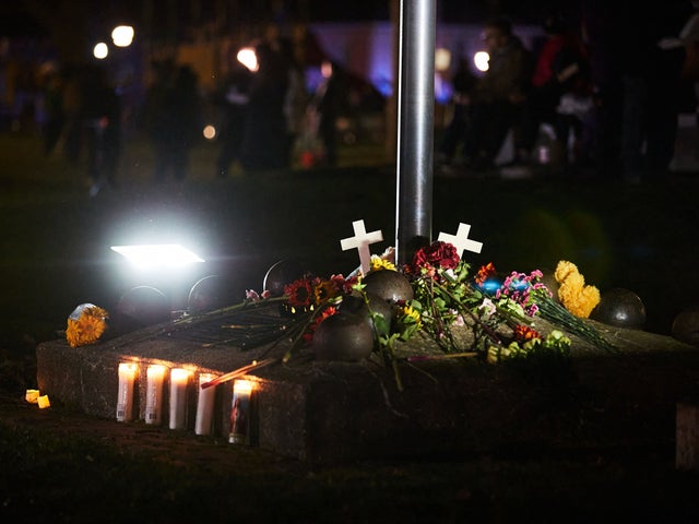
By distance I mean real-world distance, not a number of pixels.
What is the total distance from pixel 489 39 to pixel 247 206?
345 cm

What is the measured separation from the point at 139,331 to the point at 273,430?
5.99 ft

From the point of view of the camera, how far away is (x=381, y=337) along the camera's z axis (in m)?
7.59

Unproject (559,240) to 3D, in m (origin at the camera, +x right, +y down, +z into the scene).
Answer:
(1.97, -0.20, 13.38)

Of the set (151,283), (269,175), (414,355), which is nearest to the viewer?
(414,355)

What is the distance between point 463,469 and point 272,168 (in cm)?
1525

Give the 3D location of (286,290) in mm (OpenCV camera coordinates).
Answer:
(-360, 166, 8170)

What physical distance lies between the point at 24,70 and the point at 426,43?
43835mm

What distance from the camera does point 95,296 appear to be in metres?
12.5

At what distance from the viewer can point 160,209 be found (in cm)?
1559

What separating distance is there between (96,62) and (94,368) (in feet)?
52.9

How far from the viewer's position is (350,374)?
7.07 m

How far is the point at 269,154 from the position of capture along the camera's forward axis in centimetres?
2167

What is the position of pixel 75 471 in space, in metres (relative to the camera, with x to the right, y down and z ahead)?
(-1.32, 1.01, 6.88)

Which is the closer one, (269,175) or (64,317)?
(64,317)

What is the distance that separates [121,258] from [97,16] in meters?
21.1

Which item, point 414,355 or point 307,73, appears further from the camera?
point 307,73

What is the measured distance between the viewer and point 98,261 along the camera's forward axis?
14.2 meters

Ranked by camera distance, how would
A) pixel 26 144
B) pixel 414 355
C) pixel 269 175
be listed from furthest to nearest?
pixel 26 144, pixel 269 175, pixel 414 355

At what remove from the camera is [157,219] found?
1524 cm

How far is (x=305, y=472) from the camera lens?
22.3 ft

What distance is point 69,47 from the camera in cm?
3064

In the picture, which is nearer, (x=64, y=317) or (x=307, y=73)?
(x=64, y=317)
